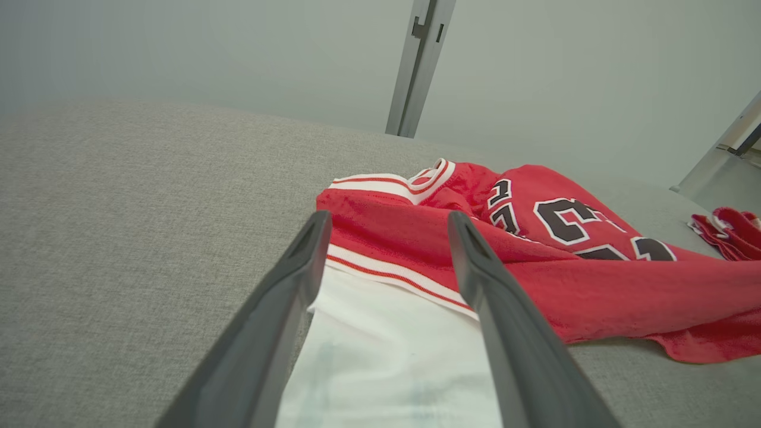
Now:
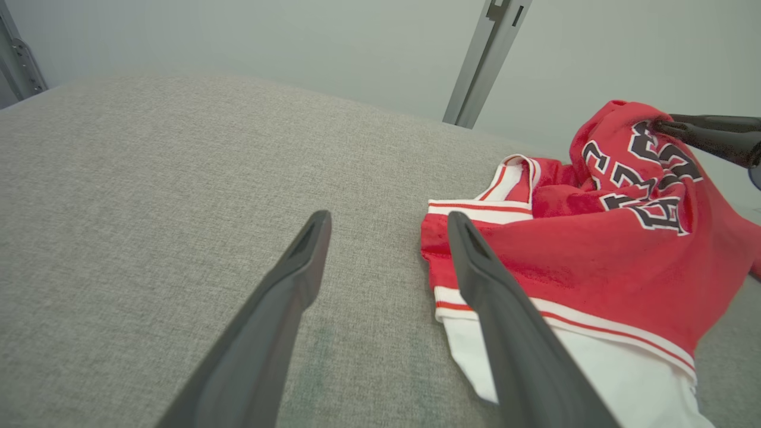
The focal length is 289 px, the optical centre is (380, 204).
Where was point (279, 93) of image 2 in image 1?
[214, 116]
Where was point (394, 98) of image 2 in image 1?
[337, 113]
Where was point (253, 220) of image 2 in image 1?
[184, 230]
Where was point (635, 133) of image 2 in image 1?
moved
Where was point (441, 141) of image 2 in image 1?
[368, 149]
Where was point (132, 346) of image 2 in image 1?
[71, 344]
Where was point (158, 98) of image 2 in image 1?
[92, 128]
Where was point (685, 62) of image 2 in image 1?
[588, 63]
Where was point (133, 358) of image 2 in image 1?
[73, 353]
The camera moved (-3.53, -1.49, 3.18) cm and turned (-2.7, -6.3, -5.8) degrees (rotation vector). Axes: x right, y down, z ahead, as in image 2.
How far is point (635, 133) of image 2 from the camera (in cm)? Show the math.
Match in image 1: it moved, so can't triangulate
Estimated depth ≈ 24.2 cm
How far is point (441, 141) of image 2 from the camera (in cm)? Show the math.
Match in image 1: (368, 149)
Lens distortion: small
Corrected for the turn = (368, 149) rotated by (2.7, 6.3, 5.8) degrees = (406, 135)
Disparity in x = 406 - 441 = -35 px
Pixels from centre = 406 - 380 = 26 px
Depth = (focal length × move right - pixels from centre × move ahead) / disparity = (289 × (-3.53) - 26 × 3.18) / (-35) = (-1020.17 - 82.68) / (-35) = -1102.85 / (-35) = 31.5 cm
